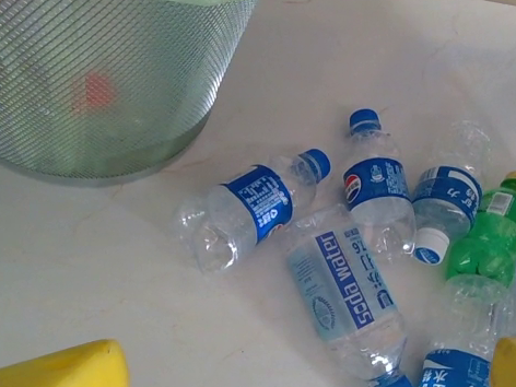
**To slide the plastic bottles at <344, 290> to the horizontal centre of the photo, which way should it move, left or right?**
Left

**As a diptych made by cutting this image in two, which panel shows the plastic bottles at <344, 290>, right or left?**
Right

